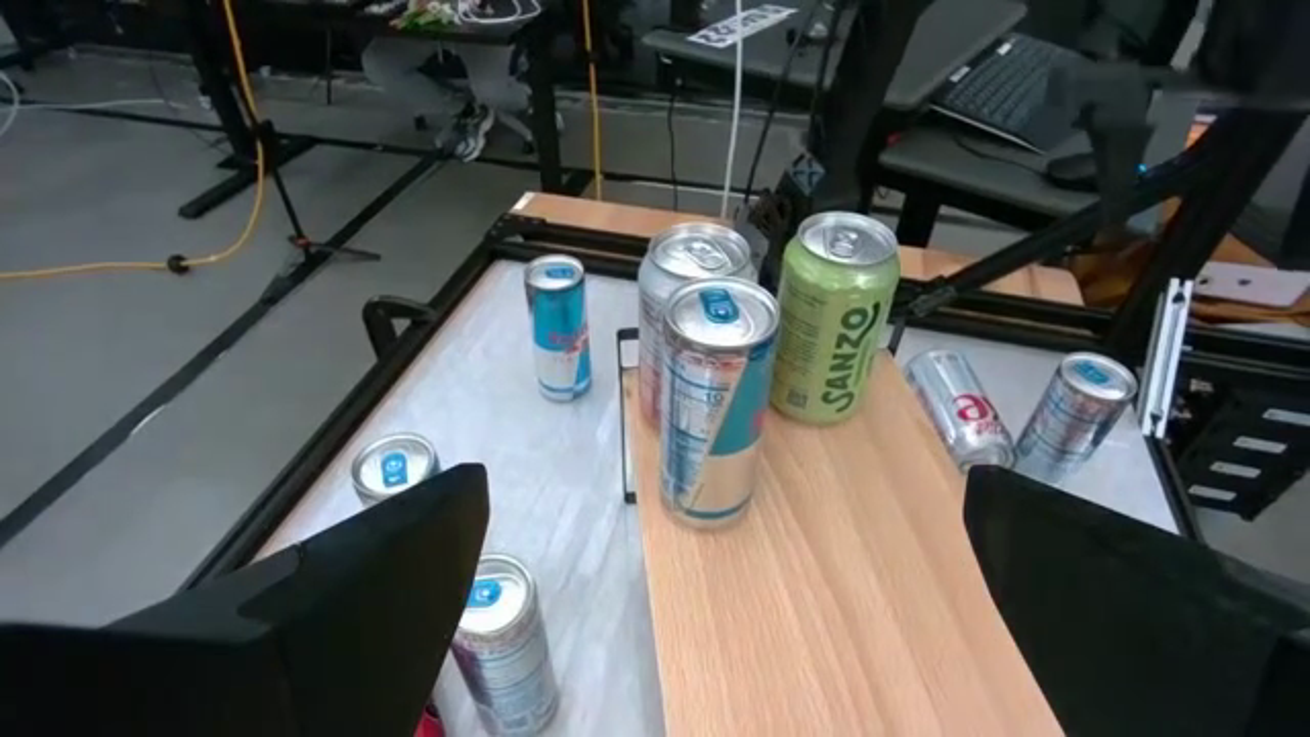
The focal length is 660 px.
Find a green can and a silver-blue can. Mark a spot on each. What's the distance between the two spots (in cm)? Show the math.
Green can: pixel (838, 318), depth ≈ 36.6 cm
Silver-blue can: pixel (713, 400), depth ≈ 30.5 cm
Gap in the image plane ≈ 8.5 cm
Depth gap = 36.6 − 30.5 = 6.1 cm
Straight-line distance = √(gap in the image plane² + depth gap²) = √(8.5² + 6.1²) = 10.5 cm
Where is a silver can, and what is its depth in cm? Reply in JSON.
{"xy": [692, 287], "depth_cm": 30.9}
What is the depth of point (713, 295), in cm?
30.4
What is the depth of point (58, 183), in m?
2.700
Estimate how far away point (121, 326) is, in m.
2.045
